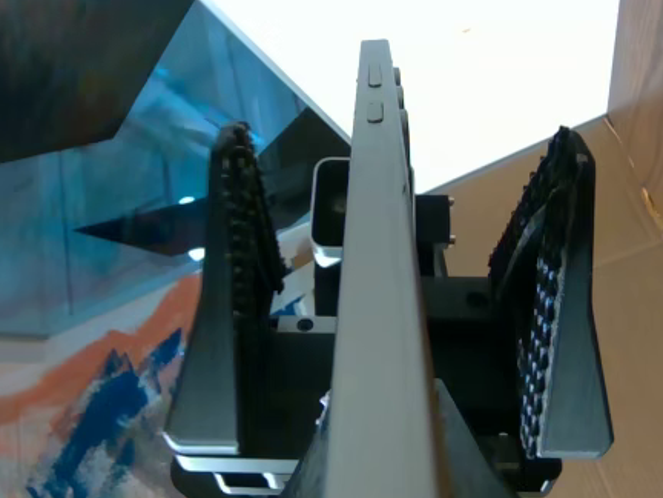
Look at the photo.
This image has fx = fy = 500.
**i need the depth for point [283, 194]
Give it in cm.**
around 84.0 cm

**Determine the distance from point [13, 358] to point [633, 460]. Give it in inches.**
around 53.1 in

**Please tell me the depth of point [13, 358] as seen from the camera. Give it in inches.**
around 50.5 in

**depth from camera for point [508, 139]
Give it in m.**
around 0.757 m

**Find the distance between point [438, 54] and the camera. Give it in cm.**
around 54.0 cm

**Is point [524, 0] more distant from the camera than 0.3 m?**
yes

